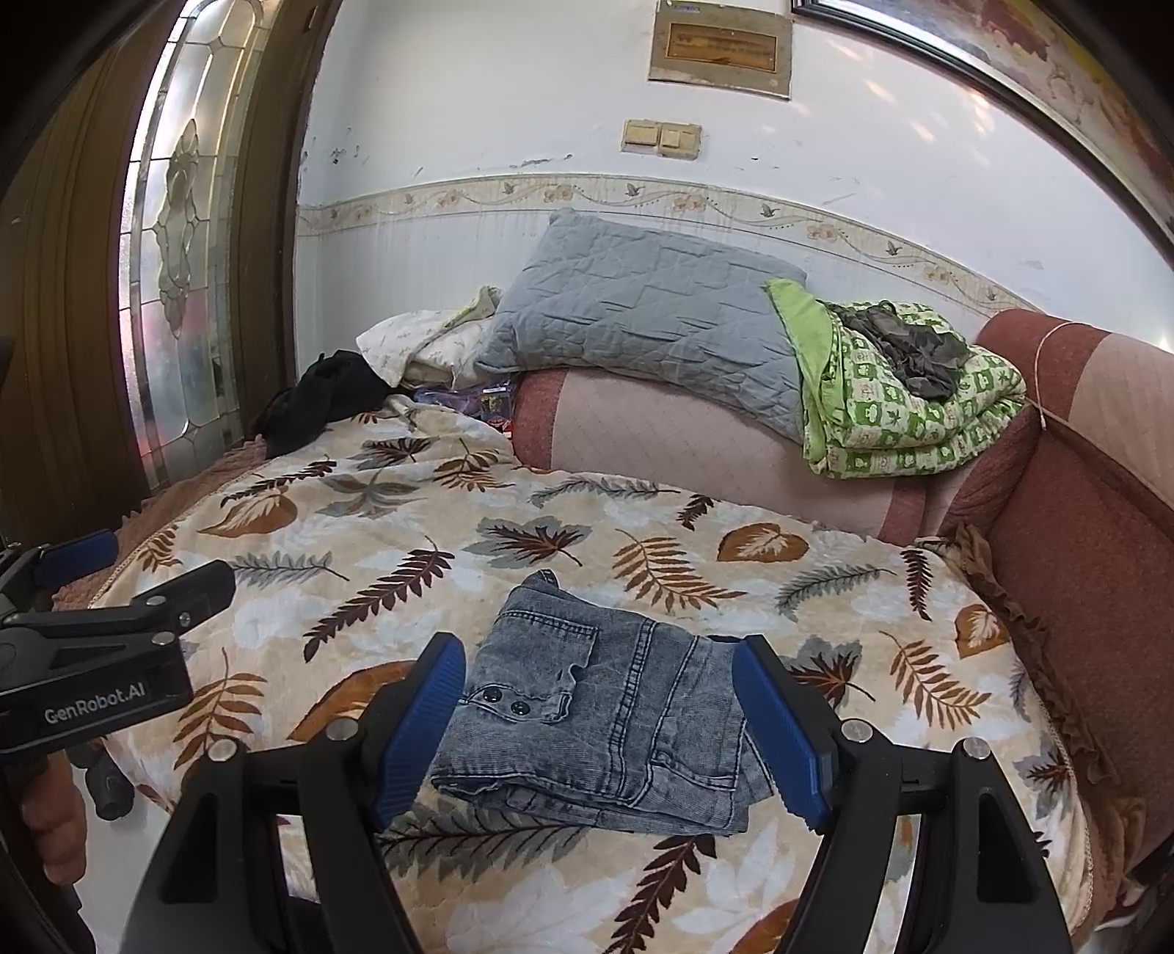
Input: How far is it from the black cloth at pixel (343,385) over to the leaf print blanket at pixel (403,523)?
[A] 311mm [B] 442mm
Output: B
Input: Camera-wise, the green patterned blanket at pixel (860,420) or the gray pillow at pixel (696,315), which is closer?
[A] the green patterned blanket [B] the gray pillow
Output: A
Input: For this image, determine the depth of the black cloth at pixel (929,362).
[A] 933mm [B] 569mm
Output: B
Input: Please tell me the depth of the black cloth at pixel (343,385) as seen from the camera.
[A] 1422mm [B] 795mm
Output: B
